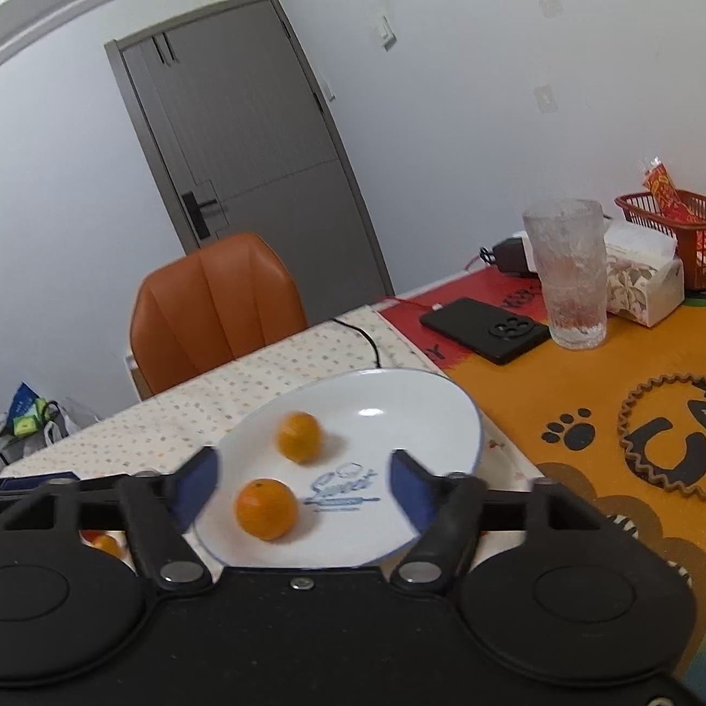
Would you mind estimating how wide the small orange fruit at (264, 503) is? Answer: About 1.6 inches.
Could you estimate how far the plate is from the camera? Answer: About 13.0 inches.
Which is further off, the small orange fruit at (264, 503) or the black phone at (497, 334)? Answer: The black phone.
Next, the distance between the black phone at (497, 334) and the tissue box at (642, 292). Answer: About 6.3 inches.
